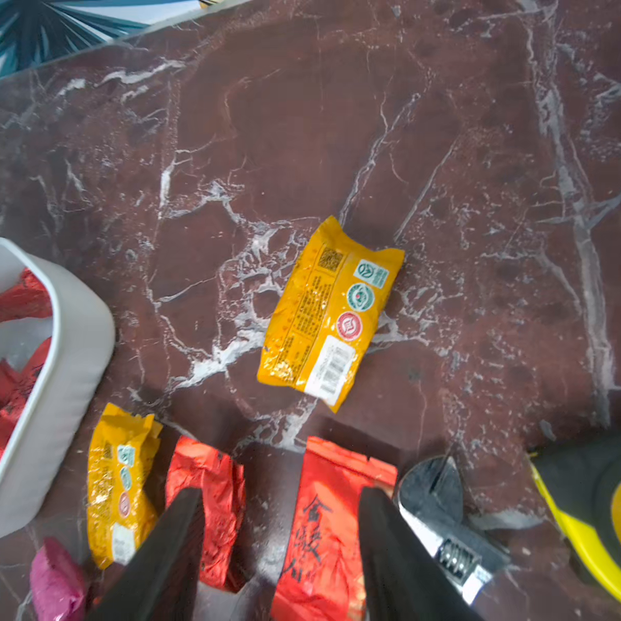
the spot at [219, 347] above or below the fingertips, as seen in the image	Above.
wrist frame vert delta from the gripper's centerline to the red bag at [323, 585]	Down 14 cm.
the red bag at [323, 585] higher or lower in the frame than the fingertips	Lower.
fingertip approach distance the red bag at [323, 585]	5 cm.
